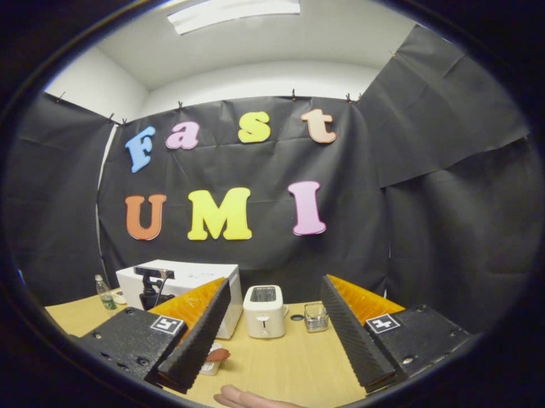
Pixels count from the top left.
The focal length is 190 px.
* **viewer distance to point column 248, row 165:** 0.979 meters
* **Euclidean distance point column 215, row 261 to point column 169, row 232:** 0.332 meters
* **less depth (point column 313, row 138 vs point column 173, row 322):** Point column 173, row 322
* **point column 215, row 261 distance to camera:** 0.896 meters
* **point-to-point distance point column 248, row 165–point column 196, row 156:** 0.332 meters
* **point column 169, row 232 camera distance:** 0.917 meters
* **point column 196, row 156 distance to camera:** 0.988 meters
